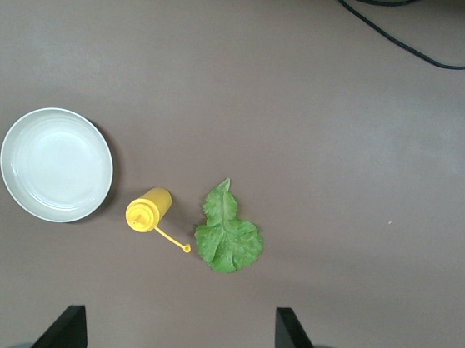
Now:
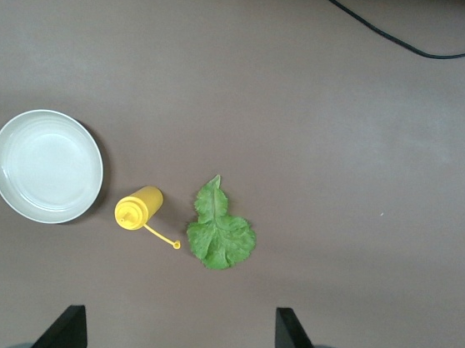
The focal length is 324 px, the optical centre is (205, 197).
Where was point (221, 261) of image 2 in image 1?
[228, 264]
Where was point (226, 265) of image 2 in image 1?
[232, 268]
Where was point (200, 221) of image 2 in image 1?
[208, 224]
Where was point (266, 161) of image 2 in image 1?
[276, 166]
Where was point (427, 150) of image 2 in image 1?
[437, 160]
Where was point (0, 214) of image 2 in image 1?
[7, 211]
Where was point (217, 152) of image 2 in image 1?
[227, 156]
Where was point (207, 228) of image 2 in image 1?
[215, 231]
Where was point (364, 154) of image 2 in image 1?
[374, 162]
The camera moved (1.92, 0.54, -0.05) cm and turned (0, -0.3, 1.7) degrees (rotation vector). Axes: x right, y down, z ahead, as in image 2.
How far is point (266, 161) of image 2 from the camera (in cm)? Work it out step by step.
Same point in image 1: (276, 166)
Lens distortion: small
With the camera's turn undone = (276, 166) rotated by (0, 0.3, -1.7) degrees = (277, 164)
Shift in x = 277 - 266 = 11 px
Pixels from centre = 277 - 205 = 72 px
Depth = (focal length * move right - pixels from centre * move ahead) / shift = (324 * 1.92 - 72 * (-0.05)) / 11 = (622.08 - (-3.6)) / 11 = 625.68 / 11 = 56.9 cm
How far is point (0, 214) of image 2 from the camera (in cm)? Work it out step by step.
Same point in image 1: (7, 211)
Lens distortion: small
With the camera's turn undone = (7, 211) rotated by (0, 0.3, -1.7) degrees = (10, 217)
Shift in x = 10 - 0 = 10 px
Pixels from centre = 10 - 205 = -195 px
Depth = (focal length * move right - pixels from centre * move ahead) / shift = (324 * 1.92 - (-195) * (-0.05)) / 10 = (622.08 - 9.75) / 10 = 612.33 / 10 = 61.2 cm
